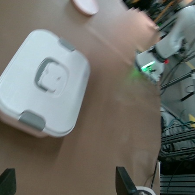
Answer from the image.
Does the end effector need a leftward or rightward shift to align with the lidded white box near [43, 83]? left
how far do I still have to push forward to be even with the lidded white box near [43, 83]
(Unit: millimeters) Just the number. 333
